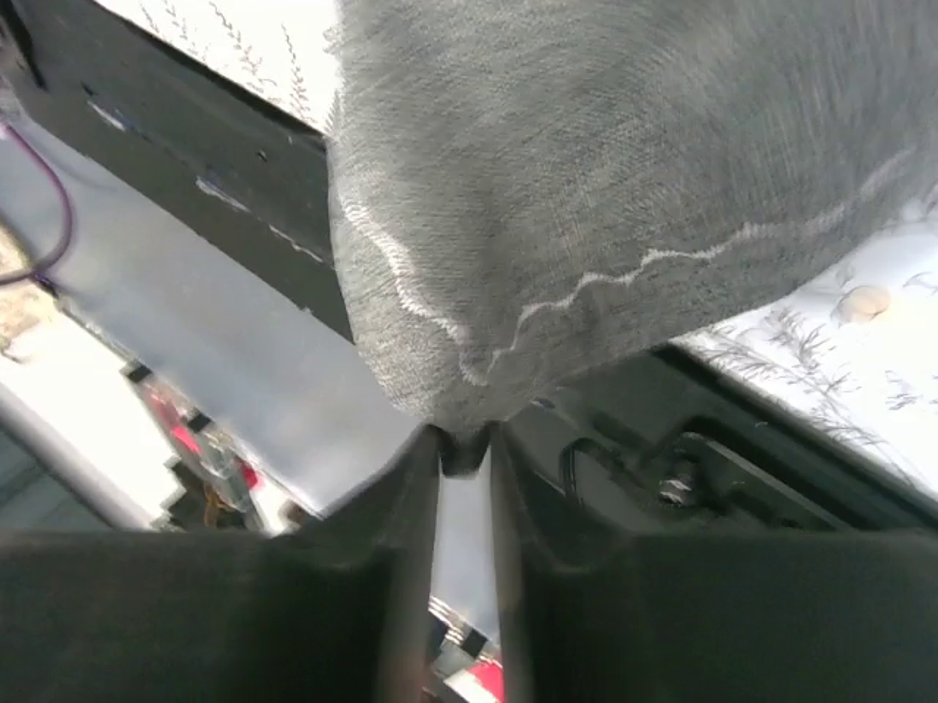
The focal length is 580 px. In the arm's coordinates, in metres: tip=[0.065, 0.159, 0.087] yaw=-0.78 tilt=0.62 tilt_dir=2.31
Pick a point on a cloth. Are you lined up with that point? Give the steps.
Cloth: at (575, 183)
Where the gripper would land if lowered vertically: (600, 275)
Gap right in the picture ≈ 0.010 m, ignoring height (the point only appears left of the landing spot because of the viewpoint)
Gap up in the picture ≈ 0.064 m
Picture right, in the arm's axes = (cos(yaw), sin(yaw)) = (cos(-0.78), sin(-0.78)) = (0.711, -0.703)
Picture up, in the arm's axes = (-sin(yaw), cos(yaw)) = (0.703, 0.711)
Move = gap right × picture right + gap up × picture up = 0.010 × (0.711, -0.703) + 0.064 × (0.703, 0.711) = (0.052, 0.038) m
Target = tip + move = (0.065, 0.159) + (0.052, 0.038) = (0.117, 0.197) m
Length of the move = √(0.052² + 0.038²) = 0.064 m
Lined up (within 0.02 m)? 0.064 ≥ 0.02, so no
